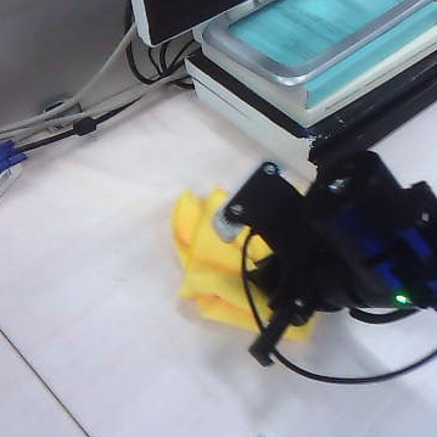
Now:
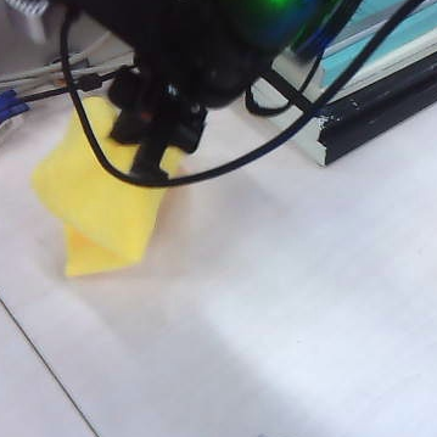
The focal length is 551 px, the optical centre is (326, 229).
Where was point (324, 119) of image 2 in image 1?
[312, 139]
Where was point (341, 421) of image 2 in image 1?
[354, 433]
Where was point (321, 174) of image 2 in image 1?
hidden
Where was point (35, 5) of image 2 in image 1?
moved
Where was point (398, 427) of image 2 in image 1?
[411, 434]
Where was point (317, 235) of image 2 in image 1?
hidden
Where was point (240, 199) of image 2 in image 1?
hidden
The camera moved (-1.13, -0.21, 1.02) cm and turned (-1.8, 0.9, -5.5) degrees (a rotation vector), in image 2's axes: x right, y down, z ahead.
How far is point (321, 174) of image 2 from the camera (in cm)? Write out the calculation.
Match in image 1: hidden, so can't triangulate
Estimated depth: about 59.9 cm
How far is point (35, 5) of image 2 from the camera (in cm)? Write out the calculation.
Match in image 1: it moved, so can't triangulate
Estimated depth: about 31.7 cm
